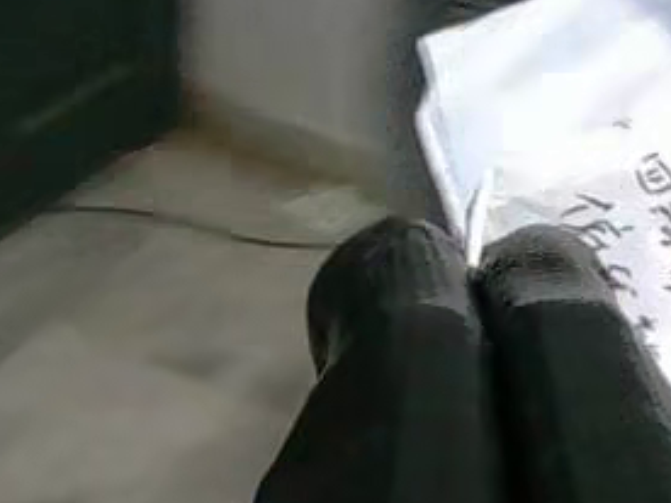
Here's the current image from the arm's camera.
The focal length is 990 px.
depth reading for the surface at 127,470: 996 mm
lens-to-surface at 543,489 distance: 61 mm
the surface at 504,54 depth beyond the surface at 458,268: 38 mm
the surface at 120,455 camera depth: 1008 mm
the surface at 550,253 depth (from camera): 88 mm
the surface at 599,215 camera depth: 113 mm
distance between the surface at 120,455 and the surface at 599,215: 953 mm
